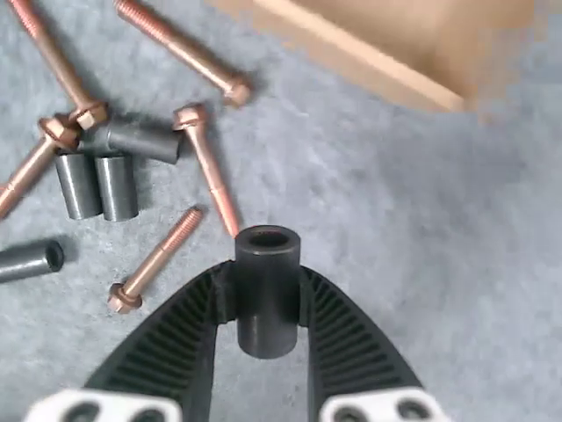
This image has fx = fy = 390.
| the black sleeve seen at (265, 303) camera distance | 4.7 in |
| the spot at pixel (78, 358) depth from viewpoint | 9.8 in |
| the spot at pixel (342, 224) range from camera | 9.4 in |
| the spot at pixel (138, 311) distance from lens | 9.6 in |
